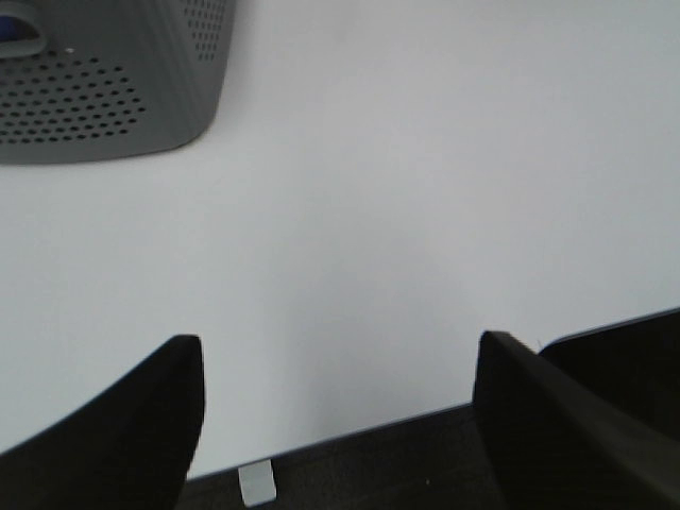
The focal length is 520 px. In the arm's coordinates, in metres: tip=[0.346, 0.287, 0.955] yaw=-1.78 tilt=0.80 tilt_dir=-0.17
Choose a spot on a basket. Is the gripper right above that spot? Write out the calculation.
Basket: at (106, 84)
Going straight down, the gripper lands at: (345, 437)
Offset right in the picture ~ -0.156 m
Offset up in the picture ~ 0.211 m
Picture right, in the arm's axes = (cos(yaw), sin(yaw)) = (cos(-1.78), sin(-1.78)) = (-0.208, -0.978)
Picture up, in the arm's axes = (-sin(yaw), cos(yaw)) = (0.978, -0.208)
Move = offset right * picture right + offset up * picture up = -0.156 * (-0.208, -0.978) + 0.211 * (0.978, -0.208) = (0.239, 0.109) m
New position = tip + move = (0.346, 0.287) + (0.239, 0.109) = (0.585, 0.396) m
Distance to move = sqrt(0.239**2 + 0.109**2) = 0.263 m
Lined up (within 0.02 m)? 0.263 >= 0.02, so no
